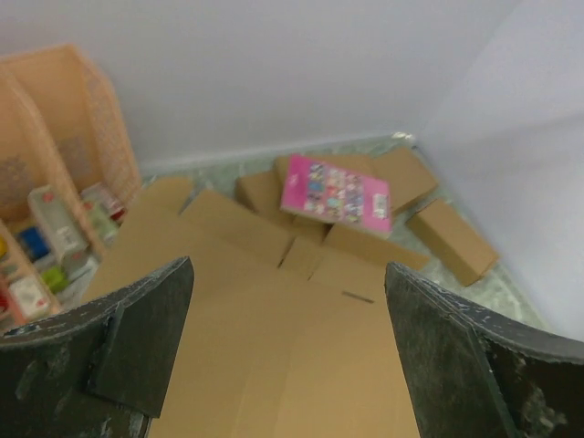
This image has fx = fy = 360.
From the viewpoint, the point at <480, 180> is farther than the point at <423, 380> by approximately 747 mm.
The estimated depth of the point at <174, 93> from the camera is 585 mm.
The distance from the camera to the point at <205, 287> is 510 mm.
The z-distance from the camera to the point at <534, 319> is 743 mm.
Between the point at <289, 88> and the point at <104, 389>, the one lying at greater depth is the point at <289, 88>.
